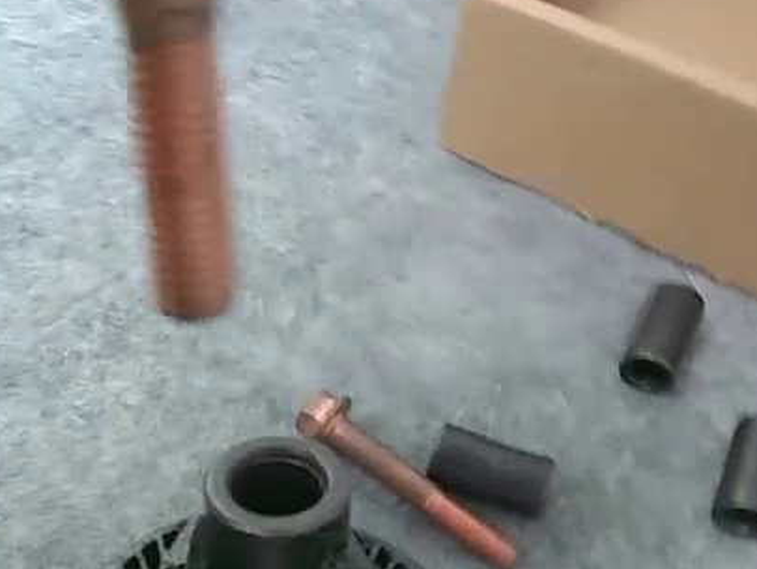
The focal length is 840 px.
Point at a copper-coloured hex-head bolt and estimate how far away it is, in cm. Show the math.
Location: (326, 420)
Edges: (309, 405), (517, 549)
Size in the image = √((517 − 309)² + (549 − 405)²) = 253 px
Real size ≈ 7.3 cm
Depth = focal length × real size ÷ size in the image = 840 × 7.3 ÷ 253 = 24.2 cm
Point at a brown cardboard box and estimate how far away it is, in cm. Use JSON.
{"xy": [711, 107], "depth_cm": 25.3}
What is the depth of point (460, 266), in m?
0.301
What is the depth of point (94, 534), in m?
0.246
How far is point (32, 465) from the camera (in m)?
0.256
